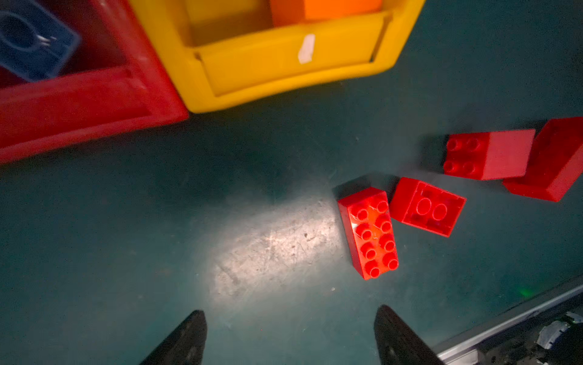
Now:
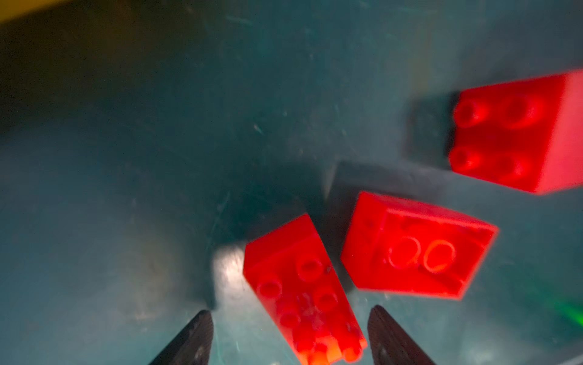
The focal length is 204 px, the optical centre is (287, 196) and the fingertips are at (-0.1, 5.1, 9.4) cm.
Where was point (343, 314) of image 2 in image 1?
[393, 238]
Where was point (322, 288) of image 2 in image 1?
[385, 219]
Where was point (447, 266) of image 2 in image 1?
[443, 218]
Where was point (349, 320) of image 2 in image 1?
[394, 242]
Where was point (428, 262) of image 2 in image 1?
[434, 215]
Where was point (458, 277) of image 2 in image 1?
[448, 224]
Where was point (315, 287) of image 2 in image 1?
[382, 218]
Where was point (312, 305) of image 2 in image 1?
[378, 230]
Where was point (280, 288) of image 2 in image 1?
[366, 215]
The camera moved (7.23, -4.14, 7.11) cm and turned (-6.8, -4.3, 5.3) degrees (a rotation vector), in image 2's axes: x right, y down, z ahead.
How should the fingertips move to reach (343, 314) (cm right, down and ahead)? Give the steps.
In image 1: (393, 238)
Lens distortion: small
With the camera's turn undone = (393, 238) rotated by (6.8, 4.3, -5.3) degrees = (414, 204)
Disparity in y = 204 - 314 = -110 px
Pixels from centre = 204 - 196 = 8 px
Depth = (focal length × move down - pixels from centre × move ahead) / disparity = (204 × (-4.14) - 8 × 7.11) / (-110) = (-844.56 - 56.88) / (-110) = -901.44 / (-110) = 8.2 cm
Right of the camera ≈ 2.3 cm
Down from the camera ≈ 4.4 cm
Offset = (right, down, depth) - fingertips = (2.3, 4.4, 8.2) - (-0.1, 5.1, 9.4) = (2.4, -0.7, -1.2) cm
Between the fingers? maybe
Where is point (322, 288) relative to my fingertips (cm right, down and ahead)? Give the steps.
In image 1: (385, 219)
Lens distortion: small
With the camera's turn undone = (385, 219) rotated by (6.8, 4.3, -5.3) degrees = (405, 185)
Disparity in y = 185 - 288 = -103 px
Pixels from centre = 185 - 196 = -11 px
Depth = (focal length × move down - pixels from centre × move ahead) / disparity = (204 × (-4.14) - (-11) × 7.11) / (-103) = (-844.56 - (-78.21)) / (-103) = -766.35 / (-103) = 7.4 cm
Right of the camera ≈ 1.3 cm
Down from the camera ≈ 3.1 cm
Offset = (right, down, depth) - fingertips = (1.3, 3.1, 7.4) - (-0.1, 5.1, 9.4) = (1.4, -2.0, -2.0) cm
Between the fingers? no
